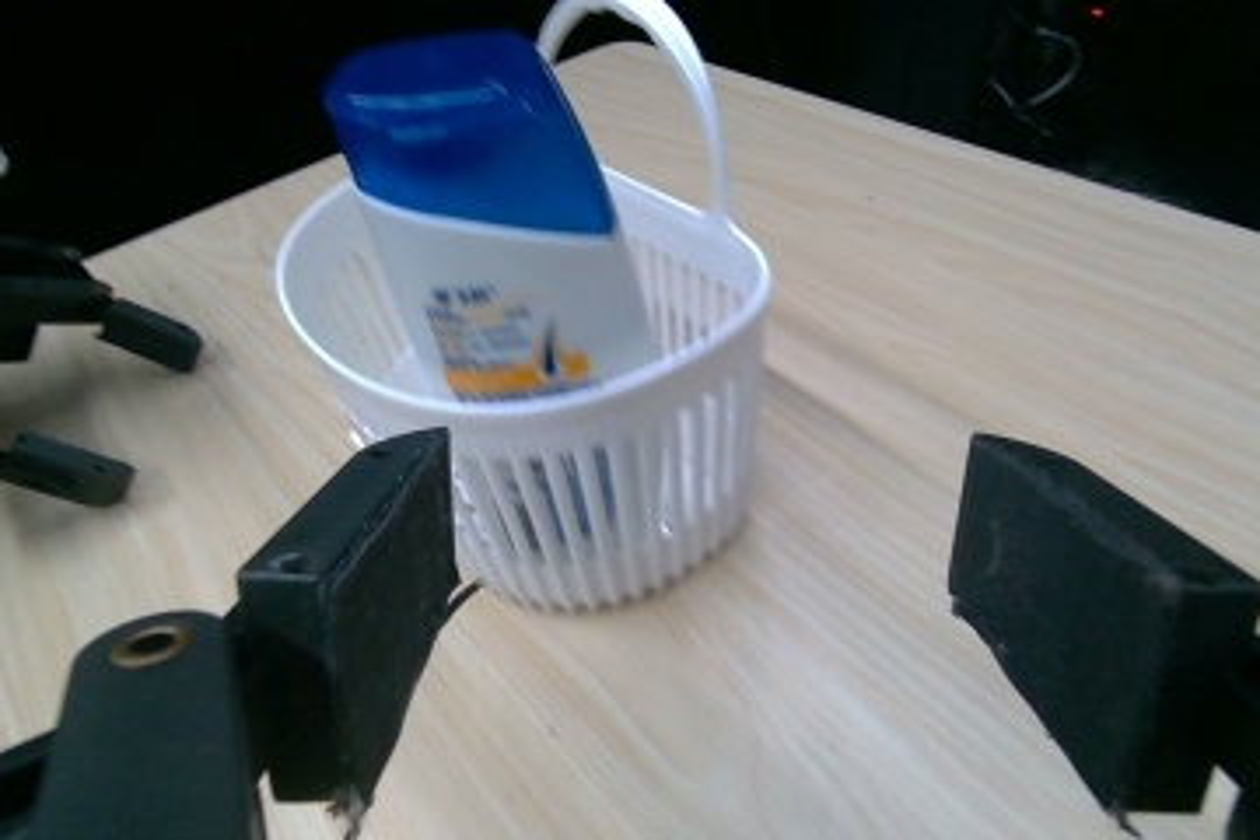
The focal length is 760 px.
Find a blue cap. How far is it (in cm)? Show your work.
Pixel: (463, 138)
Edges: (337, 133), (582, 133)
Size in pixels = 582 - 337 = 245 px
Actual size ≈ 4.9 cm
Depth = focal length * actual size / size in pixels = 760 * 4.9 / 245 = 15.2 cm
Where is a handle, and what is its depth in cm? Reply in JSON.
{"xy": [673, 43], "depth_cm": 20.0}
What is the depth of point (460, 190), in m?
0.153
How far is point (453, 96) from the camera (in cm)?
14.3
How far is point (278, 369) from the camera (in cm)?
35.7
